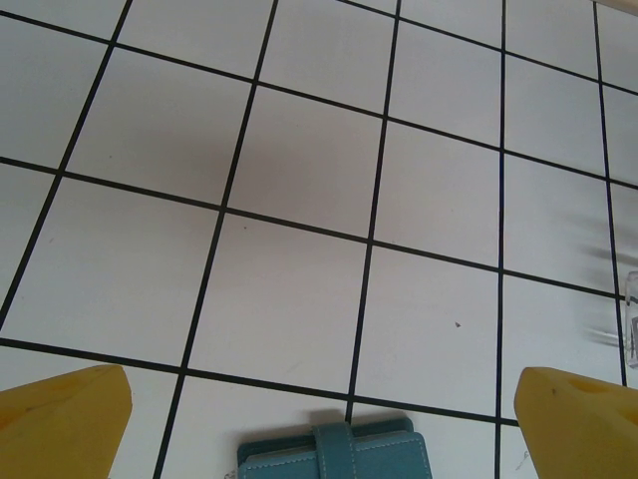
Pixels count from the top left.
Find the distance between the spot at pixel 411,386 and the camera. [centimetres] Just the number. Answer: 24.7
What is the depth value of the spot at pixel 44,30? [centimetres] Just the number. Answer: 26.2
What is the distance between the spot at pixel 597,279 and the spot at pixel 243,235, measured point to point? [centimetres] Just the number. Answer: 26.8
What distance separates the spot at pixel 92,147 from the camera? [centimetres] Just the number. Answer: 24.7
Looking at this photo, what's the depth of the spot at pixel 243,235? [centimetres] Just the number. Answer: 25.1
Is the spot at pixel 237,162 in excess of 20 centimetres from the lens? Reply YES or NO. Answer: YES
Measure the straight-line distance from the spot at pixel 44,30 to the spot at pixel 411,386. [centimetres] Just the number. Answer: 33.6
